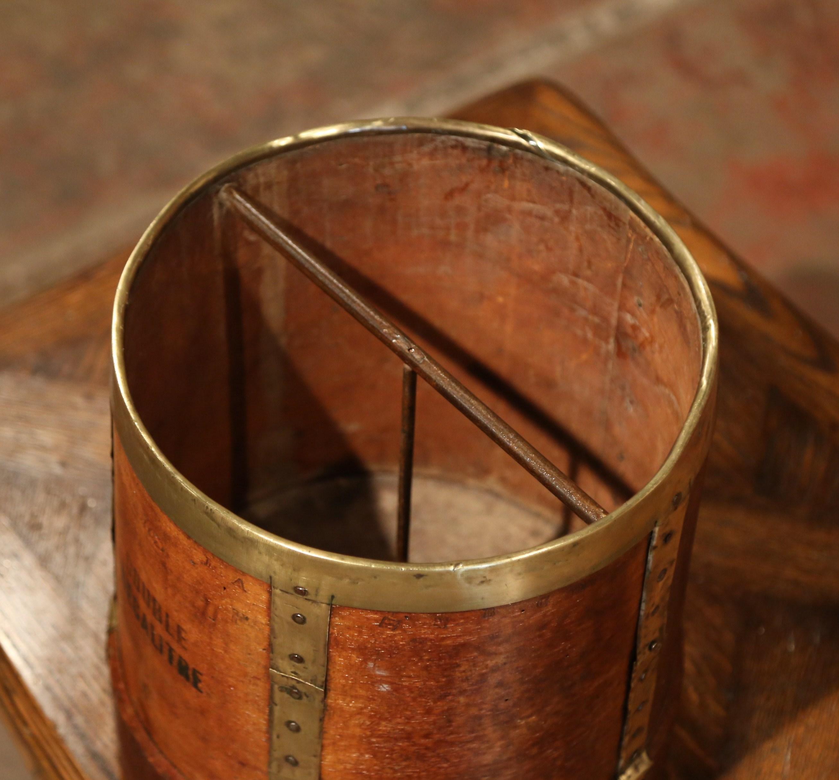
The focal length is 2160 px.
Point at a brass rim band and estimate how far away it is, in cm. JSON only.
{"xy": [418, 576], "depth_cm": 106.2}
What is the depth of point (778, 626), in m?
1.447
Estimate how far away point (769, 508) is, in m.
1.489
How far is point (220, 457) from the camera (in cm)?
144.2
